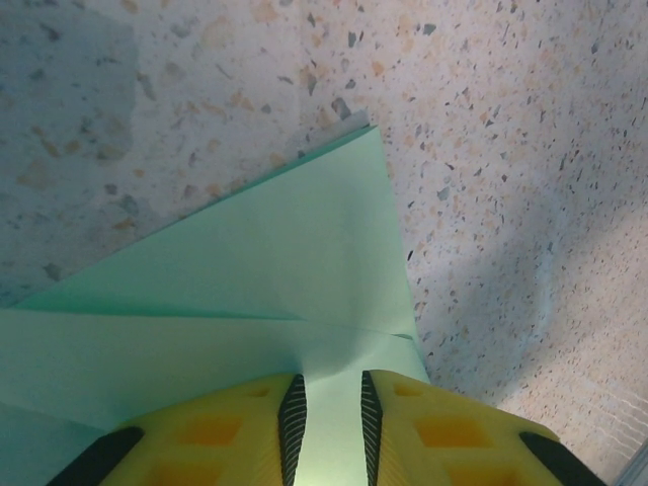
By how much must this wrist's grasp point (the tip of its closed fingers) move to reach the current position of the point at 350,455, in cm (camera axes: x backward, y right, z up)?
(-1.9, 0.6, -2.7)

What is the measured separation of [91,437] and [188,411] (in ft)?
0.056

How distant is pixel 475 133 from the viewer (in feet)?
0.340

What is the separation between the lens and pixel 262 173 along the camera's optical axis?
72mm

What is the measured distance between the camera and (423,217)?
10.1 cm

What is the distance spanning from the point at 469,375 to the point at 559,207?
0.070 meters

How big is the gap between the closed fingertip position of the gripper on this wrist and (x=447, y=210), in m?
0.055

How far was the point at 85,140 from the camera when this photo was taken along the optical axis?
55 mm

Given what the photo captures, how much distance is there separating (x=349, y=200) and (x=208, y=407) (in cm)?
4.9

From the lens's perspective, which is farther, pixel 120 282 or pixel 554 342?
pixel 554 342

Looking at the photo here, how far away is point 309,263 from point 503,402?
0.431 ft

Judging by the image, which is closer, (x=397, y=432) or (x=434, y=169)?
(x=397, y=432)

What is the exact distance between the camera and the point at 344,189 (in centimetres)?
8.4

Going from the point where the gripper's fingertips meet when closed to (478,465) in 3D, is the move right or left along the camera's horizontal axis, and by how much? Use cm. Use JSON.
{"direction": "right", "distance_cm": 2.1}

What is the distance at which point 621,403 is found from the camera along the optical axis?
297 mm

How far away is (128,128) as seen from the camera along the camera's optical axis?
57 mm

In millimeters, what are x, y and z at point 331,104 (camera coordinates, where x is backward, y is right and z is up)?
(-76, 1, 27)

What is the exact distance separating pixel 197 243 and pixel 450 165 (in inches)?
2.62

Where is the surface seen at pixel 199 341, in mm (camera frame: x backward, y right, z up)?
(-74, -23, -19)

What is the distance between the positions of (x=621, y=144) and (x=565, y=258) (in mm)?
52

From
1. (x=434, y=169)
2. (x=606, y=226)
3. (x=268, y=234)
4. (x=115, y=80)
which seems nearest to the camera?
(x=115, y=80)

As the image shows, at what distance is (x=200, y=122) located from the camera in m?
0.063

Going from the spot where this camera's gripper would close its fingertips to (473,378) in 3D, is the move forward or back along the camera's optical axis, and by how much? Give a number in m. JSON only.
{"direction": "forward", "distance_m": 0.050}

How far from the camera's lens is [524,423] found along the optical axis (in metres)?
0.065

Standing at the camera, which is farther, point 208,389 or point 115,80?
point 208,389

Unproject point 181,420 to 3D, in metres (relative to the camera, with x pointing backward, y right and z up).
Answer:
(-0.067, -0.024, -0.031)

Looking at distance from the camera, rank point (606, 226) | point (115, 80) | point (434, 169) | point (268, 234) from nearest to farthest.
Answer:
point (115, 80) < point (268, 234) < point (434, 169) < point (606, 226)
